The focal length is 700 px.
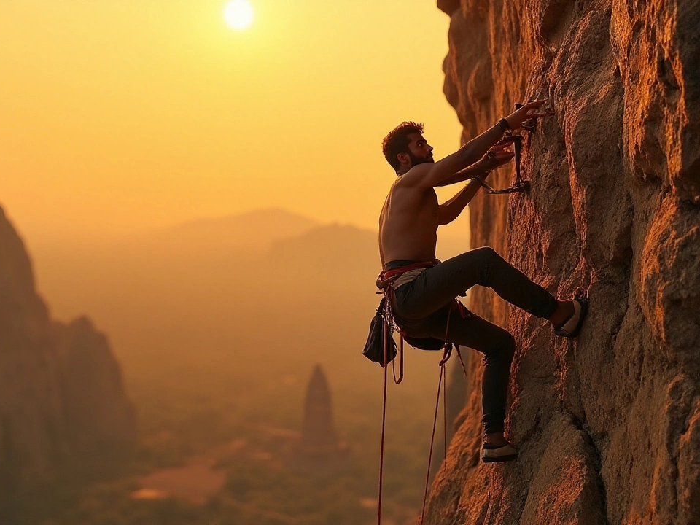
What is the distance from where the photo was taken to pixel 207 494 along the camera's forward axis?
110 ft

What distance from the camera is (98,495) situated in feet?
105

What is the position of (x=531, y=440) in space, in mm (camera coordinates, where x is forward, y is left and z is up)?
(3840, -982, -959)

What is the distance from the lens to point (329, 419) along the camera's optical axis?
3617 centimetres

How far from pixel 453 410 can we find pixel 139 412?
34.2 m

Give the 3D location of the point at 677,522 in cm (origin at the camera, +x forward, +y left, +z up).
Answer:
(246, -113, -89)

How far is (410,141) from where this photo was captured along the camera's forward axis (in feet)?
13.6

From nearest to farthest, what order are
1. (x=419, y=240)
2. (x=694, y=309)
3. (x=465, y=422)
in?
(x=694, y=309)
(x=419, y=240)
(x=465, y=422)

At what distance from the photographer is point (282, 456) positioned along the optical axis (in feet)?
128

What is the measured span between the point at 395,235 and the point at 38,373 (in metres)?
35.1

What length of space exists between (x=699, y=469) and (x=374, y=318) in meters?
2.36

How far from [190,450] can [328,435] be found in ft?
30.2

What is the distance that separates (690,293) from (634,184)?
64cm

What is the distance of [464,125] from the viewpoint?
6.85 meters

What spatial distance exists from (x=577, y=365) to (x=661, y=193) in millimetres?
1069

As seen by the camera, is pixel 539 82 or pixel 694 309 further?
pixel 539 82

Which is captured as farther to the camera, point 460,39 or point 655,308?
point 460,39

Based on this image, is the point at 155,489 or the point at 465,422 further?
the point at 155,489

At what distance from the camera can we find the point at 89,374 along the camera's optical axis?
37351 mm

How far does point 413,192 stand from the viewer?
3949mm

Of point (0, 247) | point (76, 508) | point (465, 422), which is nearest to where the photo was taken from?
point (465, 422)

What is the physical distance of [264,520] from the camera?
29.7 m

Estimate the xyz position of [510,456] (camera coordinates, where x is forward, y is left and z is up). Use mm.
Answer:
(3899, -878, -1067)
